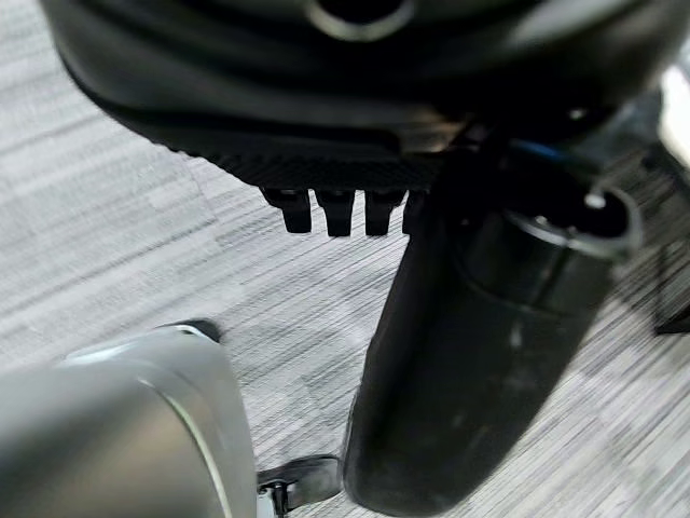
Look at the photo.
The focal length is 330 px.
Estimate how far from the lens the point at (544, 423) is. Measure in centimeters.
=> 67.6 cm, roughly.
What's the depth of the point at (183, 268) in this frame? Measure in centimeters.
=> It's roughly 59.0 cm from the lens.
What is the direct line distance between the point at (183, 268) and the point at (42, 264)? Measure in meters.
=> About 0.227 m.
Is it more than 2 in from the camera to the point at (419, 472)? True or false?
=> True
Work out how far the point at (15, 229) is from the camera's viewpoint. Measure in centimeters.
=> About 55.8 cm.
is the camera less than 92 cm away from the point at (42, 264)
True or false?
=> True
